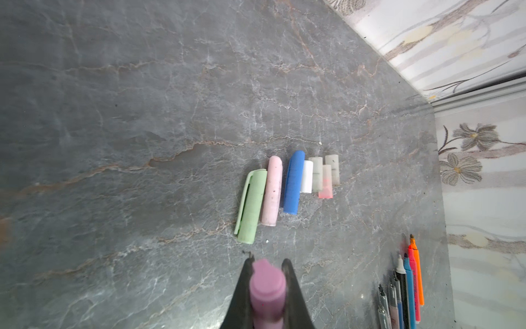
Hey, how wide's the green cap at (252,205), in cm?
1.8 centimetres
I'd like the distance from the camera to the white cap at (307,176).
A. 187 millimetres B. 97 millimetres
A
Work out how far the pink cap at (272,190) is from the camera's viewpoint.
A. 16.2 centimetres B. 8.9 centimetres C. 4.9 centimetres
A
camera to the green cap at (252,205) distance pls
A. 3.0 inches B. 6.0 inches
B
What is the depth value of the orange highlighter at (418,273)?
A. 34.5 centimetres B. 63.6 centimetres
A
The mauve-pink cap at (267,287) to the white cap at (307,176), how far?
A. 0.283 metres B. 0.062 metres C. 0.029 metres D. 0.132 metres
D
